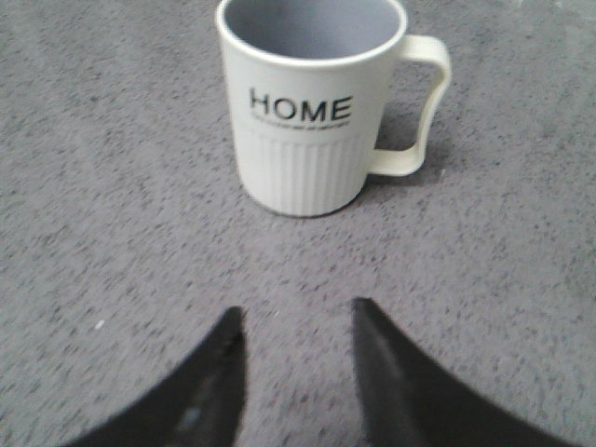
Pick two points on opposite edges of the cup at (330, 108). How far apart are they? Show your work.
Physical span ≈ 10.0 cm
Endpoints: (229, 108), (436, 108)
Span in pixels = 436 - 229 = 207 px
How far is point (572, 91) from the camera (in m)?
0.332
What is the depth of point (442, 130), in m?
0.300
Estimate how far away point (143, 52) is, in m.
0.351
